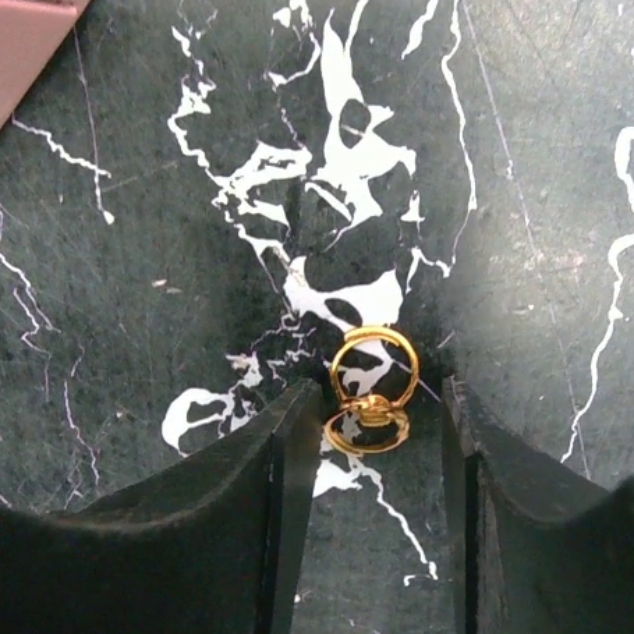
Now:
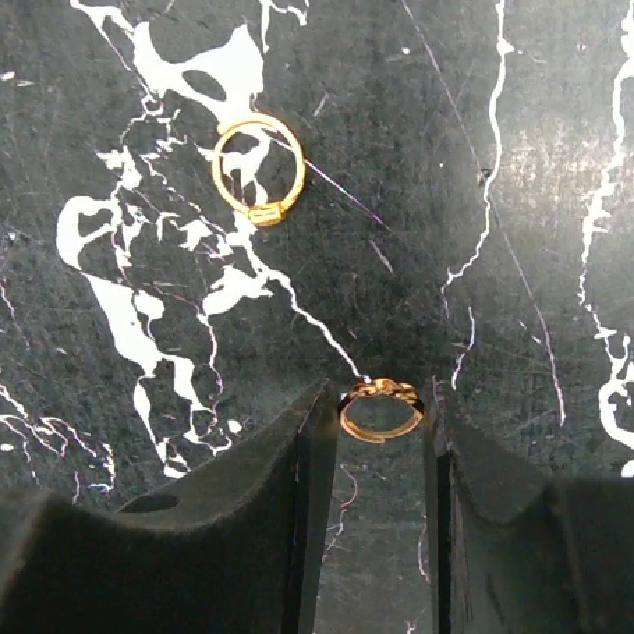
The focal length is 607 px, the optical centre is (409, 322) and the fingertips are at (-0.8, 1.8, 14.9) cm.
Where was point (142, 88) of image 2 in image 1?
[285, 307]
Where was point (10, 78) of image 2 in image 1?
[160, 285]
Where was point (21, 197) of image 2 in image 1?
[139, 382]
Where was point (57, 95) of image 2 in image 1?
[202, 303]
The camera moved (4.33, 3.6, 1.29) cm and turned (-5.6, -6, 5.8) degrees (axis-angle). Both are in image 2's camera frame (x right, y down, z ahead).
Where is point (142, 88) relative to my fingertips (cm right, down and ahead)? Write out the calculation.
In image 1: (285, 307)
Lens distortion: small
Corrected for the turn = (285, 307) rotated by (5.6, 6, -5.8) degrees = (346, 257)
Parallax in x = 346 - 142 = 204 px
Pixels from centre = 346 - 409 = -63 px
Depth = (focal length * move right - pixels from centre * move ahead) / parallax = (607 * 4.33 - (-63) * 1.29) / 204 = (2628.31 - (-81.27)) / 204 = 2709.58 / 204 = 13.3 cm
Right of the camera = (x - centre x) * depth / focal length = (142 - 409) * 13.3 / 607 = -5.9 cm
Down from the camera = (y - centre y) * depth / focal length = (88 - 322) * 13.3 / 607 = -5.1 cm
From the fingertips = (right, down, depth) - fingertips = (-5.9, -5.1, 13.3) - (-0.8, 1.8, 14.9) = (-5.1, -6.9, -1.6) cm
Is that point where the fingertips would close? no
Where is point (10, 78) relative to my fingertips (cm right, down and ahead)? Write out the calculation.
In image 1: (160, 285)
Lens distortion: small
Corrected for the turn = (160, 285) rotated by (5.6, 6, -5.8) degrees = (224, 249)
Parallax in x = 224 - 10 = 214 px
Pixels from centre = 224 - 409 = -185 px
Depth = (focal length * move right - pixels from centre * move ahead) / parallax = (607 * 4.33 - (-185) * 1.29) / 214 = (2628.31 - (-238.65)) / 214 = 2866.96 / 214 = 13.4 cm
Right of the camera = (x - centre x) * depth / focal length = (10 - 409) * 13.4 / 607 = -8.8 cm
Down from the camera = (y - centre y) * depth / focal length = (78 - 322) * 13.4 / 607 = -5.4 cm
From the fingertips = (right, down, depth) - fingertips = (-8.8, -5.4, 13.4) - (-0.8, 1.8, 14.9) = (-8.0, -7.2, -1.5) cm
Is that point where the fingertips would close? no
